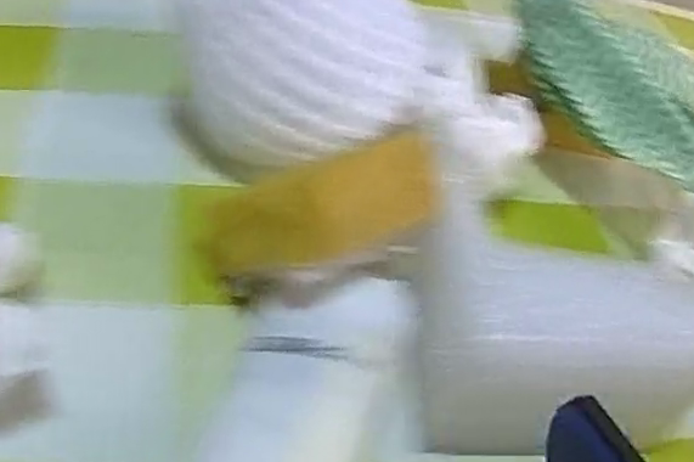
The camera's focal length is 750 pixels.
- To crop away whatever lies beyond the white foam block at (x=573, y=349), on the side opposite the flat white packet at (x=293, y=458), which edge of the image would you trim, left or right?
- Right.
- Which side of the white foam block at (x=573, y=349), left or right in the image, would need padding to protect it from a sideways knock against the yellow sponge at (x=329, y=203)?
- Left.
